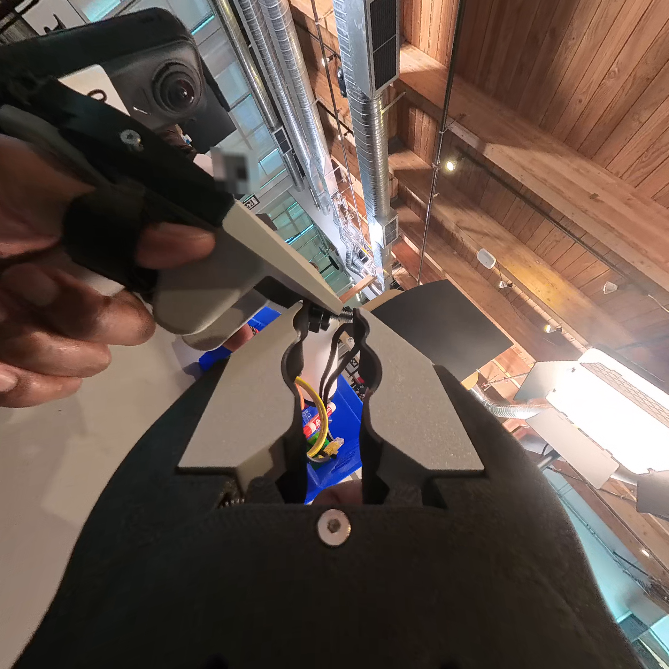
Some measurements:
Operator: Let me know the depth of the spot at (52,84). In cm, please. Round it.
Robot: I'd estimate 10 centimeters.
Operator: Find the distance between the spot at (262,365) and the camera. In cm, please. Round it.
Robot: Depth: 9 centimeters.
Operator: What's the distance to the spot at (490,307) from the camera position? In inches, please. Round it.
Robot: Depth: 177 inches.
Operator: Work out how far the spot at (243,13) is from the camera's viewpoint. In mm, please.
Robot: 3939 millimeters from the camera.
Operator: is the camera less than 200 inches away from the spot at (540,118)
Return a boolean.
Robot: true
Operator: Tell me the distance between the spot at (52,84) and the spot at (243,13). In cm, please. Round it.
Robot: That's roughly 596 centimeters.
